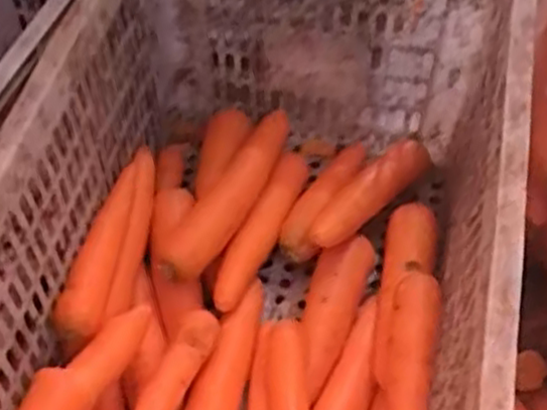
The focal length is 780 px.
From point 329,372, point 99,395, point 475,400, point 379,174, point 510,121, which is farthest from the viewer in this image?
point 379,174

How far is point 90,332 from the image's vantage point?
622mm

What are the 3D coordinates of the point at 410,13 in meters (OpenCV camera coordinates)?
(0.122, -0.170, 0.709)

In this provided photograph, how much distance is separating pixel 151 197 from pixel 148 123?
0.098m

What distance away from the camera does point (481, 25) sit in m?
0.692

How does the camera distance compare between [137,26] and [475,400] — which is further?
[137,26]

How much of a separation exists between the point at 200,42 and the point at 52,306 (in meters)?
0.308

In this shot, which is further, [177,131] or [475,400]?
[177,131]

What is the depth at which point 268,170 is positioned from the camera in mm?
756

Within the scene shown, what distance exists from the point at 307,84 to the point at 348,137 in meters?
0.072

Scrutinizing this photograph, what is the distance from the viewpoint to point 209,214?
0.699 meters

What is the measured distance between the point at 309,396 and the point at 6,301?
0.265m

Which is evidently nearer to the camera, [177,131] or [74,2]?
[74,2]

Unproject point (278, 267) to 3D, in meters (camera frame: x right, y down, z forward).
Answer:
(0.005, 0.060, 0.747)

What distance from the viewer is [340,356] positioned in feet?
2.256

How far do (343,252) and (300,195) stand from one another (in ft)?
0.254

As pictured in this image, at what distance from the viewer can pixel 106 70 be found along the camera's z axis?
2.157ft

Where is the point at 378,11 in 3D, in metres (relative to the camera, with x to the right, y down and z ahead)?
(0.093, -0.172, 0.708)

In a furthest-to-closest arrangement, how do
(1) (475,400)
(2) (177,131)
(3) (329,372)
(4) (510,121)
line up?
(2) (177,131), (3) (329,372), (4) (510,121), (1) (475,400)

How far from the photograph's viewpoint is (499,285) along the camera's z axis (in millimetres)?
478

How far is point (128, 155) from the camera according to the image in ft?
2.371

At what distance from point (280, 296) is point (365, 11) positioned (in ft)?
0.900

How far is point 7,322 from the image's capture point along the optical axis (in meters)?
0.562
